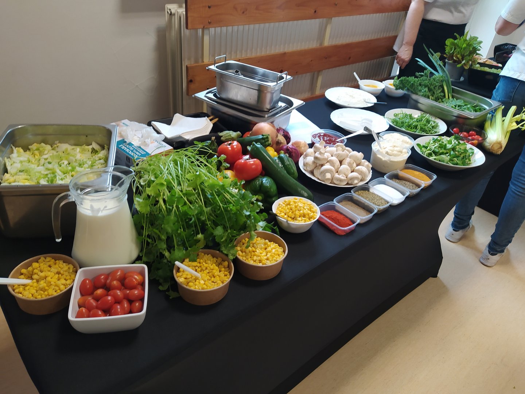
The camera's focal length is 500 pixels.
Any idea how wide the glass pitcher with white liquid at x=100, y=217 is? 0.6 feet wide.
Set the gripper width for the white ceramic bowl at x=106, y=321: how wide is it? About 0.5 feet, judging by the image.
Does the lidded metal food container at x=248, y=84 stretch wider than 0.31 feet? Yep.
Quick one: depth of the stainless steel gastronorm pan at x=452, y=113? Depth: 6.9 feet.
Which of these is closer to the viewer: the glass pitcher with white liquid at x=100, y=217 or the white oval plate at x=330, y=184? It's the glass pitcher with white liquid.
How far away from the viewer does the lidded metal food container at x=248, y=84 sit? Around 5.7 feet.
